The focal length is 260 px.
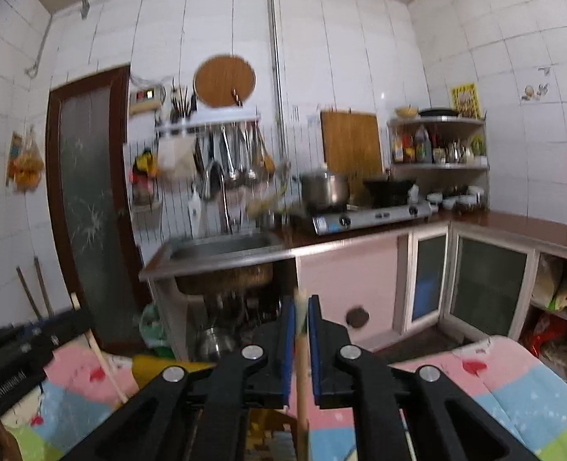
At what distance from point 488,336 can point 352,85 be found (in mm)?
1806

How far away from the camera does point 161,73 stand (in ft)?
3.96

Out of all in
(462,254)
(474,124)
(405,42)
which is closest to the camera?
(462,254)

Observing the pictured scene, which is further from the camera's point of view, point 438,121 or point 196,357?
point 438,121

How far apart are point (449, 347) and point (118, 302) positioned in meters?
2.08

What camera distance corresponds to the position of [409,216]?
1204 millimetres

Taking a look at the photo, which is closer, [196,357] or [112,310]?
[196,357]

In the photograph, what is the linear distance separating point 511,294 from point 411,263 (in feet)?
1.89

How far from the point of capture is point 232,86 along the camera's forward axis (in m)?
1.33

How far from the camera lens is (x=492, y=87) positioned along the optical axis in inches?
44.27

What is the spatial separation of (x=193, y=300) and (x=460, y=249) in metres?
1.60

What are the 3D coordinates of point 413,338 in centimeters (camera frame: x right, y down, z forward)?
(78.6, 66.4, 132.6)

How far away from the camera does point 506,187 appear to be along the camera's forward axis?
1228mm

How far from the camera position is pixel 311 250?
101.0 cm

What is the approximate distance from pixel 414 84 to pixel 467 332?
74.90 inches

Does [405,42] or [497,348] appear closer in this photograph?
[497,348]

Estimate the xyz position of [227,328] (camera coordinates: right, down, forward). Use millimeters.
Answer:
(-293, 500, 1235)

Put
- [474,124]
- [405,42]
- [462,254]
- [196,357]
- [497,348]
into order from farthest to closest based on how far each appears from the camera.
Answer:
1. [405,42]
2. [474,124]
3. [462,254]
4. [196,357]
5. [497,348]

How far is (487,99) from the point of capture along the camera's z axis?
120.1cm

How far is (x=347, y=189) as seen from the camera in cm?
122.0

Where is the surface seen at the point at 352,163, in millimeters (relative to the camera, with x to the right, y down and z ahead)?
(449, -441, 1603)

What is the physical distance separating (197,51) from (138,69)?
383 millimetres

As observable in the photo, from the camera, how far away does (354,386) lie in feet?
0.21
